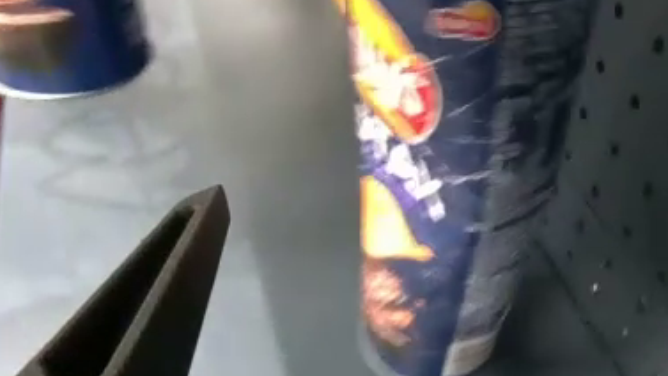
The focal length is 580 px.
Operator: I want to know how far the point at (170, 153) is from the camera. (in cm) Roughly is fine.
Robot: 40 cm.
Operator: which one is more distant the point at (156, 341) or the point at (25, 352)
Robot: The point at (25, 352).
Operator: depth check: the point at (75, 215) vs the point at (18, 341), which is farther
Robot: The point at (75, 215).
